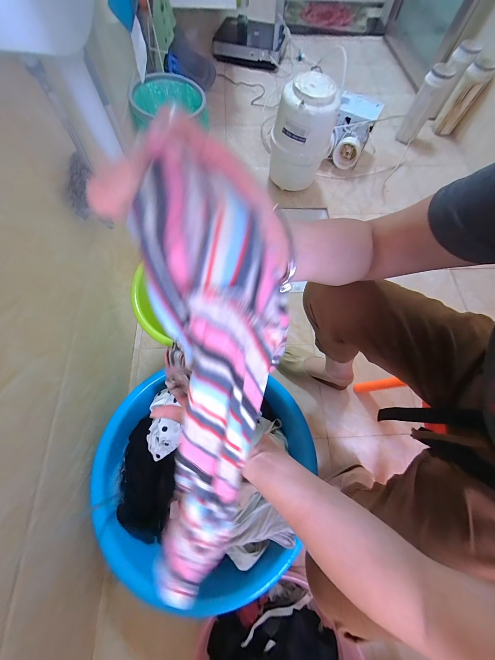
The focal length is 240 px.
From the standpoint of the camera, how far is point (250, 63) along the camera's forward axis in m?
1.284

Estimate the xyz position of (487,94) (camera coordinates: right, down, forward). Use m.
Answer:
(1.089, -1.069, 1.074)

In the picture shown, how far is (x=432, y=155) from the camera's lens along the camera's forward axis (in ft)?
3.928

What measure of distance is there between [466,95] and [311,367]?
1.502 metres

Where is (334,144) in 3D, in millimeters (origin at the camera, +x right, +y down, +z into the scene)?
(389, -823, 1052)

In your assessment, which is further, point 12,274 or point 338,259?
point 12,274

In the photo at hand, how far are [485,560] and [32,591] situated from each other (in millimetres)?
691

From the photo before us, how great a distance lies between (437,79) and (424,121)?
15.9 cm

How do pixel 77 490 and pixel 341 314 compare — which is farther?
pixel 77 490

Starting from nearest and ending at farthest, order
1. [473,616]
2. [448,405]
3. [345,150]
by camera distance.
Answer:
[473,616] < [448,405] < [345,150]

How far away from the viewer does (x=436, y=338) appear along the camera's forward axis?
1.231 ft

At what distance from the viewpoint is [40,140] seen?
1.606 feet

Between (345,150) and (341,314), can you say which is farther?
(345,150)

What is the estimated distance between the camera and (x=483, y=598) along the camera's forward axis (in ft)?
0.619

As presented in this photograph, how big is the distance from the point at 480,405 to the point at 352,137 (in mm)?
1142

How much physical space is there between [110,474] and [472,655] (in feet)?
1.979

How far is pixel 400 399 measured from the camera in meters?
0.746

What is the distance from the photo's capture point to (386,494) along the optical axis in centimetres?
34.0

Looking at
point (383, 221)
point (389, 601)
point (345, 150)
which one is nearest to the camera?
point (389, 601)

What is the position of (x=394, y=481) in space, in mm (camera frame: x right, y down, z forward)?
(223, 230, 358)

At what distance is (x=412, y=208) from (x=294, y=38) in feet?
6.272

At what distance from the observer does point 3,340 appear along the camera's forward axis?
36.5 centimetres

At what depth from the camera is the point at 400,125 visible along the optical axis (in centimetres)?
113.1
